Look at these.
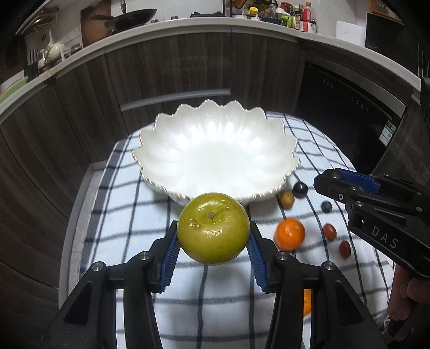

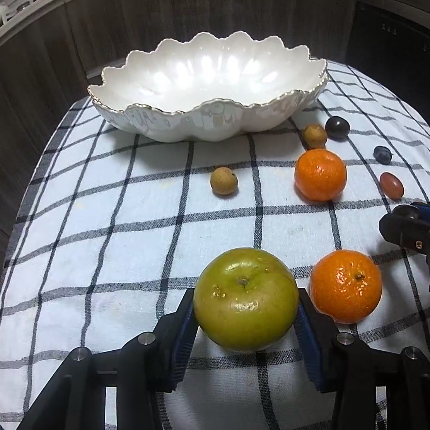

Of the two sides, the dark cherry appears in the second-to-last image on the right.
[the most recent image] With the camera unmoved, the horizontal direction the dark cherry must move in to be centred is left.
